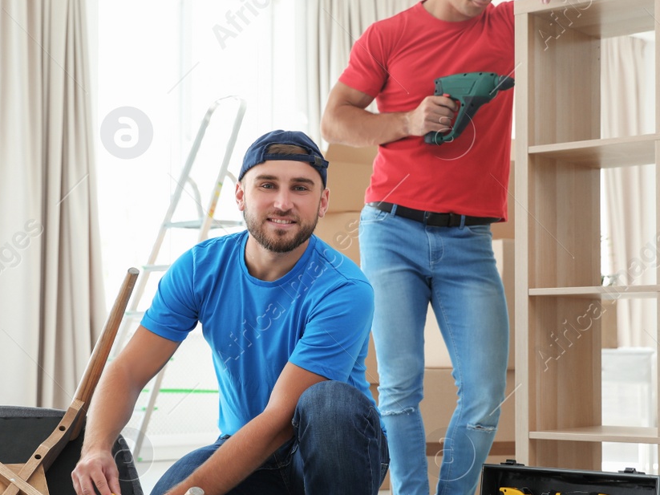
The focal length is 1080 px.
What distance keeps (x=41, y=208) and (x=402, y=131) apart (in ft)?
9.51

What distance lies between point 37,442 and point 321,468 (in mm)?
616

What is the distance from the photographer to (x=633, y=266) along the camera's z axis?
21.9ft

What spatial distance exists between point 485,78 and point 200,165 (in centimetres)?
339

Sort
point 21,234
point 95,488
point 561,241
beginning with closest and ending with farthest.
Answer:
point 95,488 < point 561,241 < point 21,234

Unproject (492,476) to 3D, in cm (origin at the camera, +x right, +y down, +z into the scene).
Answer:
(29, 41, 192)

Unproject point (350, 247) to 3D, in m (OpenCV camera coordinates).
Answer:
(0.07, 0.00, 3.94)

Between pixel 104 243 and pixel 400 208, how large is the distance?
322 cm

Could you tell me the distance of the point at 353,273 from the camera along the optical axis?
187 cm

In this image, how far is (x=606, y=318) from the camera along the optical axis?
5.75 metres

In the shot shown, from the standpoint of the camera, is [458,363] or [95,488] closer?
[95,488]

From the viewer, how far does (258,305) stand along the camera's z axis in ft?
6.20

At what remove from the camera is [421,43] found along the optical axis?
8.49ft

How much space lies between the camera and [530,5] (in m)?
2.42

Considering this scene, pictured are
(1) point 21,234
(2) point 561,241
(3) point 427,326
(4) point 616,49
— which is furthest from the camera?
(4) point 616,49

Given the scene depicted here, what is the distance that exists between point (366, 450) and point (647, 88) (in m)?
6.28

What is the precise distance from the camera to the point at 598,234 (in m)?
2.56

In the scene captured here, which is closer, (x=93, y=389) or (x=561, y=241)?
(x=93, y=389)

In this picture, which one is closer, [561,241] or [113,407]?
[113,407]

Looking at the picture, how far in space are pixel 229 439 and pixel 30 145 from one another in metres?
3.56

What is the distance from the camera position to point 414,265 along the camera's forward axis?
2504 mm

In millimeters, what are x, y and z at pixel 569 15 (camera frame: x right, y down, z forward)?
(524, -506, 2421)

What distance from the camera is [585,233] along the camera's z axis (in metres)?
2.52
